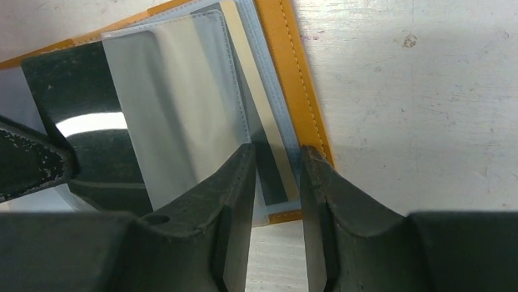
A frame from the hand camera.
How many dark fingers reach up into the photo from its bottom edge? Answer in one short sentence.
Two dark fingers reach up from the bottom edge.
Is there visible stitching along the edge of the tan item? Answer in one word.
Yes
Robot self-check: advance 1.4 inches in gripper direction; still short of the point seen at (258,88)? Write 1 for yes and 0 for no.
0
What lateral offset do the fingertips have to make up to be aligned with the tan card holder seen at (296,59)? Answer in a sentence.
The sideways correction needed to align the end effector with the tan card holder seen at (296,59) is 0.3 inches right.
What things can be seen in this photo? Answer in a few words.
Tan wallet-like holder, black gripper parts, pale tabletop
